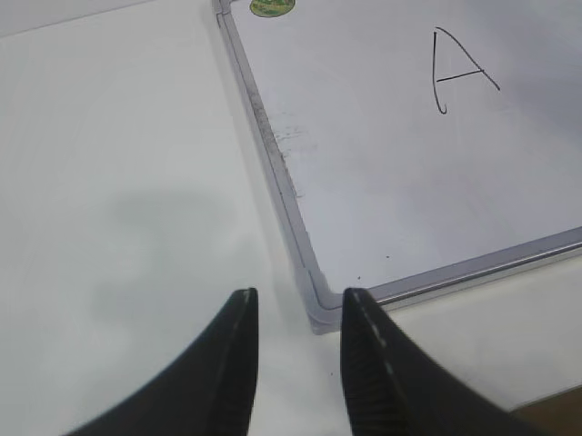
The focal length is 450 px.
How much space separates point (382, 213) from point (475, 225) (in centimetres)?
7.0

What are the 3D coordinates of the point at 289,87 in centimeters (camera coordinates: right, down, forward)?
(-0.1, -11.9, 46.2)

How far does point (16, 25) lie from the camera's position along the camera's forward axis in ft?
1.946

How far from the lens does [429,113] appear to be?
1.380 ft

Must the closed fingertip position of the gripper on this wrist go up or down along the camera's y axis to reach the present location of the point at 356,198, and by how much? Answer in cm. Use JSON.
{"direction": "up", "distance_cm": 3.9}

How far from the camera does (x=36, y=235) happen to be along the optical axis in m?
0.387

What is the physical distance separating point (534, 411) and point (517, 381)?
0.062 feet

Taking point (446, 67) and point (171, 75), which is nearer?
point (446, 67)

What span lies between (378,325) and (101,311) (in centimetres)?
29.7

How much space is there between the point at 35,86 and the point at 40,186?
16.1cm

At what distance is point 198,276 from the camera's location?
1.140 ft

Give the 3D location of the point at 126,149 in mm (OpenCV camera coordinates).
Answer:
(-161, -53, 440)

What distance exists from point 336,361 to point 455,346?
8.0 centimetres

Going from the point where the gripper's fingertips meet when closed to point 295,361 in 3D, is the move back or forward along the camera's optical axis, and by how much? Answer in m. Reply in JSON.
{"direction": "forward", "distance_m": 0.183}

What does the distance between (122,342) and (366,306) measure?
26.8cm

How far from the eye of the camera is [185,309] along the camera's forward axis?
0.332m

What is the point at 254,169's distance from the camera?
1.344ft

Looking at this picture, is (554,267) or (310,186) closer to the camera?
(554,267)

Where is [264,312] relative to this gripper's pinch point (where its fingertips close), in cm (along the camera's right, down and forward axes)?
(-2.2, 4.4, 20.5)

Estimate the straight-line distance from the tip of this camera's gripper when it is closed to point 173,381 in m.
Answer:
0.051

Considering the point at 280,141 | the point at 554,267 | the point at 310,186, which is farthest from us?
the point at 280,141

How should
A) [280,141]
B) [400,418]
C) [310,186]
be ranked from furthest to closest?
1. [280,141]
2. [310,186]
3. [400,418]

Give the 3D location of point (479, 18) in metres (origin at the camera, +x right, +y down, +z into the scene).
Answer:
(0.207, -0.202, 0.495)

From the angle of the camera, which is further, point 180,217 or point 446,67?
point 446,67

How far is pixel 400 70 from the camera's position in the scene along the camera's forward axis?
0.459 m

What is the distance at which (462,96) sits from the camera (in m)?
0.428

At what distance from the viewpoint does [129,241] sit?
1.228 ft
